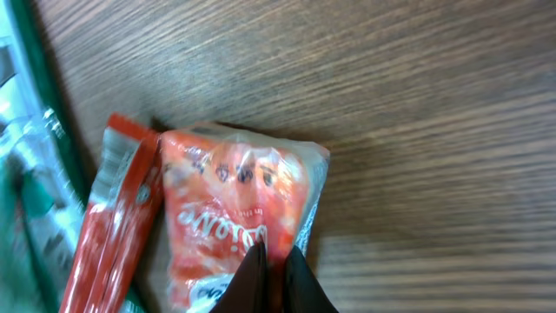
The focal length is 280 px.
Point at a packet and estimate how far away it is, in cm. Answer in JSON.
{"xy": [126, 191], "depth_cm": 11.9}
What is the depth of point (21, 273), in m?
0.163
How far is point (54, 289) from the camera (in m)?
0.166
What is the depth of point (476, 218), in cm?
8.7
